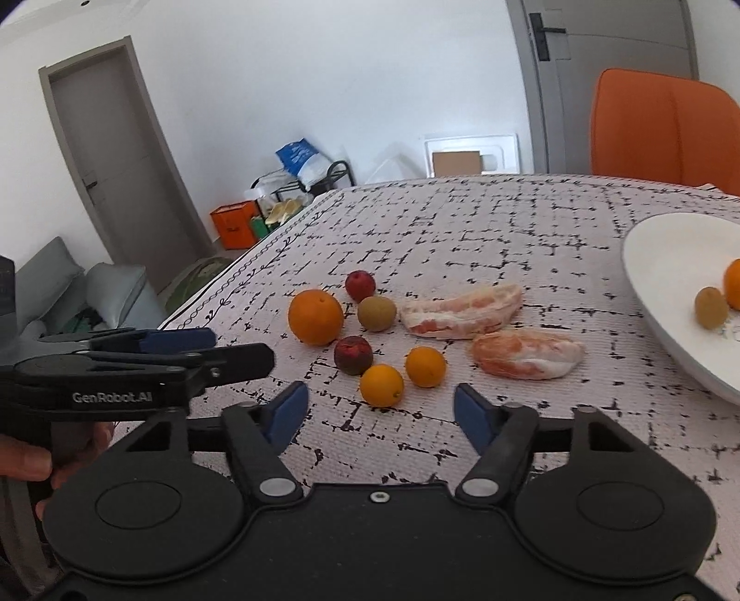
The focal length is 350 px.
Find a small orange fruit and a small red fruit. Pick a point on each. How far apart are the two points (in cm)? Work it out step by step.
Small orange fruit: at (425, 364), depth ≈ 19.2 cm
Small red fruit: at (360, 285), depth ≈ 26.6 cm
Difference in the image plane ≈ 6.3 cm
Depth difference = 26.6 − 19.2 = 7.4 cm
Distance = √(difference in the image plane² + depth difference²) = √(6.3² + 7.4²) = 9.7 cm
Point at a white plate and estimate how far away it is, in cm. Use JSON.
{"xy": [674, 255], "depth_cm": 19.6}
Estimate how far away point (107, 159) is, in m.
1.710
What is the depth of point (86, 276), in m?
1.447
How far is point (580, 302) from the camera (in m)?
0.214
